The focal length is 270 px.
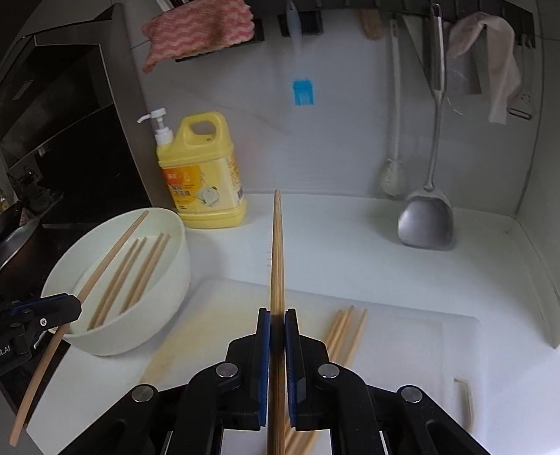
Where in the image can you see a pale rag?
(500,56)

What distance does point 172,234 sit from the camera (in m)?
0.460

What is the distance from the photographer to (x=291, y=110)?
0.422m

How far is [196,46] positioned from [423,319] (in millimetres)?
460

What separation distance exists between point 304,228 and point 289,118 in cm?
19.6

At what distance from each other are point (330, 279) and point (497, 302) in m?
0.265

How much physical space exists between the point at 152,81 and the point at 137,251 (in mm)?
344

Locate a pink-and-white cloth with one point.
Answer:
(200, 27)

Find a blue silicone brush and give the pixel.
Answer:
(303,91)

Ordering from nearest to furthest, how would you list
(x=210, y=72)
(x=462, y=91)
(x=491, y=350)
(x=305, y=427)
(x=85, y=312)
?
(x=305, y=427) → (x=491, y=350) → (x=462, y=91) → (x=85, y=312) → (x=210, y=72)

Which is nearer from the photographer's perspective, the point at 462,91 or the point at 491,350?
the point at 491,350

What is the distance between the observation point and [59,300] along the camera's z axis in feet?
0.428

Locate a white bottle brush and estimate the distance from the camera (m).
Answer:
(393,174), 0.415 m

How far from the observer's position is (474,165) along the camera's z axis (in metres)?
0.366

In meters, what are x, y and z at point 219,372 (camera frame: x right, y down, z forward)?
(-0.018, 0.043, 0.070)

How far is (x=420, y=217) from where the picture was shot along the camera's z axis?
0.370 m

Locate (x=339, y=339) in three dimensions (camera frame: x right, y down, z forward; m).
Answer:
(0.067, 0.123, 0.274)

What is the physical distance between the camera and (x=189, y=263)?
38.4 cm

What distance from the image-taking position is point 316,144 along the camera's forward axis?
44.7cm

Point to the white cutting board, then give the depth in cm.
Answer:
(403,351), 24.9 cm

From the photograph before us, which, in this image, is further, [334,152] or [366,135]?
[334,152]

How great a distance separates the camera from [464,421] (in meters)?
0.166
